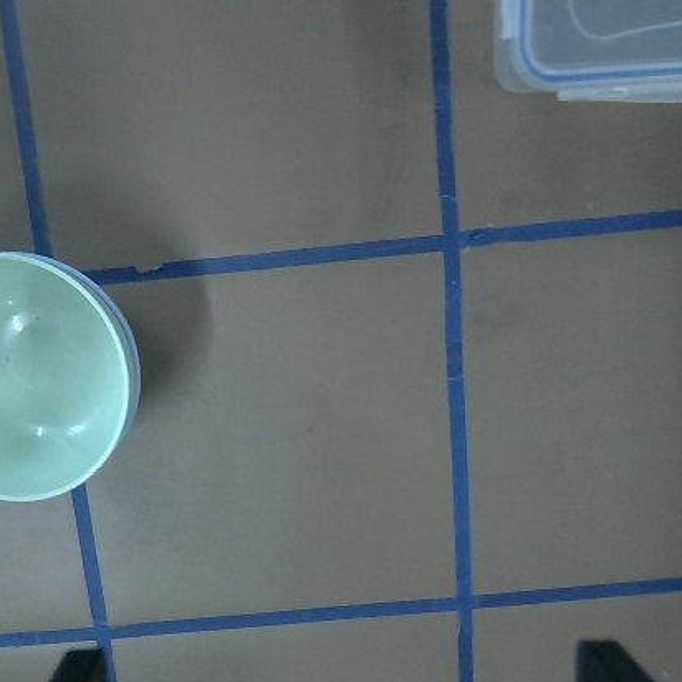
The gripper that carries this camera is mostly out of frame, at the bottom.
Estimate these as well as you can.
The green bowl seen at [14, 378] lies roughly 36.6cm from the fingertips.
